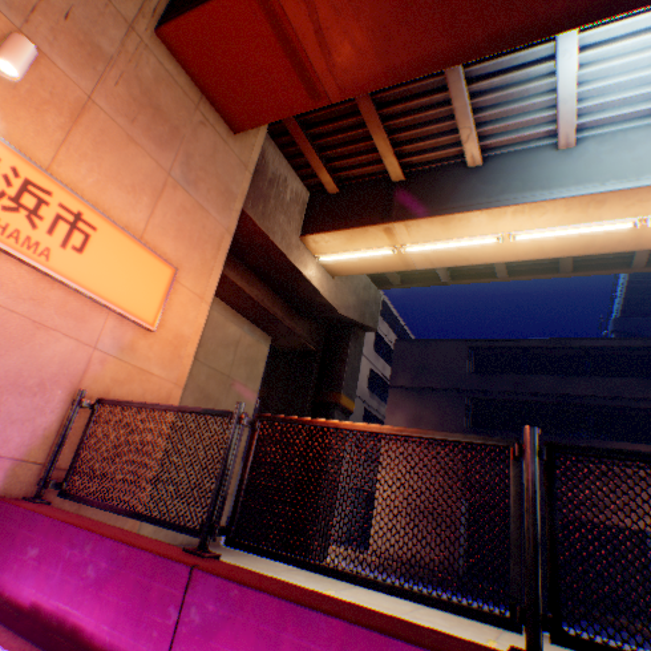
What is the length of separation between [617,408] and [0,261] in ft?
79.0

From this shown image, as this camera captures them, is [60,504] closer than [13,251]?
No

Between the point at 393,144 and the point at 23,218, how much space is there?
768 centimetres

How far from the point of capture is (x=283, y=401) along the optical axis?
14.3 m

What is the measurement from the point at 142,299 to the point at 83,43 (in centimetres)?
348

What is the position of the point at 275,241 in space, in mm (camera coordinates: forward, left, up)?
(9978, 1187, 2024)

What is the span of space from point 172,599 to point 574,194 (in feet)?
29.2

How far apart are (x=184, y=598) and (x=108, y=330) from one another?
12.5ft

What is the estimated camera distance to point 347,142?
9.89 metres

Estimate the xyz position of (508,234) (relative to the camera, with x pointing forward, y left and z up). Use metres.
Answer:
(9.46, -4.05, 2.05)

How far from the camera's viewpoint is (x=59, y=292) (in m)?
5.16

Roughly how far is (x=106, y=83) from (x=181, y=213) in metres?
2.03

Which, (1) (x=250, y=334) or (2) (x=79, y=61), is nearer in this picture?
(2) (x=79, y=61)

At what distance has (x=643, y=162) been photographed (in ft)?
25.6

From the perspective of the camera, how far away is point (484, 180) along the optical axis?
9.17 m

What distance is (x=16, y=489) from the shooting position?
4751 millimetres

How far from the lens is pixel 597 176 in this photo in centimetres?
808

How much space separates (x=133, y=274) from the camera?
6.00 meters

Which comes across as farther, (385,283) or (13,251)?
(385,283)

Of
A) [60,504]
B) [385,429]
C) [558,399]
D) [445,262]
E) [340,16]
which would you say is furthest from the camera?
[558,399]

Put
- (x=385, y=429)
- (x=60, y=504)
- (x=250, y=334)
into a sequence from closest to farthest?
(x=385, y=429)
(x=60, y=504)
(x=250, y=334)

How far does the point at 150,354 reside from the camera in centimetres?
636

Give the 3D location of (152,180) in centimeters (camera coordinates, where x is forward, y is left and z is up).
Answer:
(641, 267, 226)
